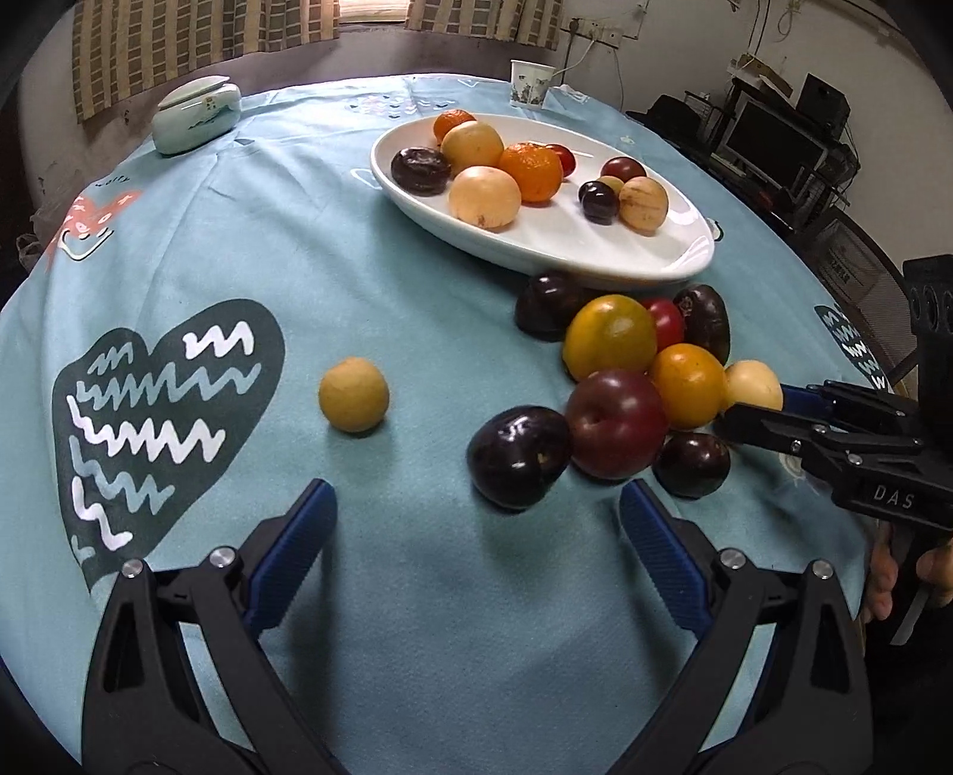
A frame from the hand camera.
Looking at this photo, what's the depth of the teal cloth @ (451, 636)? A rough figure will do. Approximately 91 mm.
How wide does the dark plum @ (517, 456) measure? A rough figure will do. Maybe 29 mm.
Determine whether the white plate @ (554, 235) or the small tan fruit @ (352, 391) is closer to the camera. Pretty sure it's the small tan fruit.
